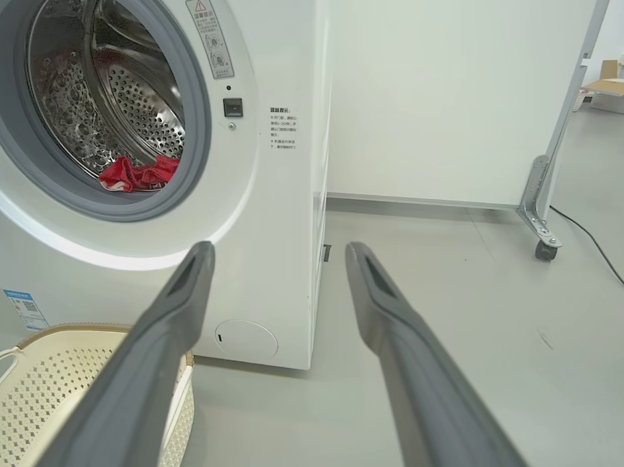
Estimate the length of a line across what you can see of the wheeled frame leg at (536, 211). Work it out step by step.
Physical size: about 24.2 cm
Endpoints: (531, 170), (543, 260)
Apparent size = sqrt((543 - 531)^2 + (260 - 170)^2) = 91 px
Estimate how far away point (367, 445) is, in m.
0.48
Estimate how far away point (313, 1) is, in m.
0.29
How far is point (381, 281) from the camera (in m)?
0.09
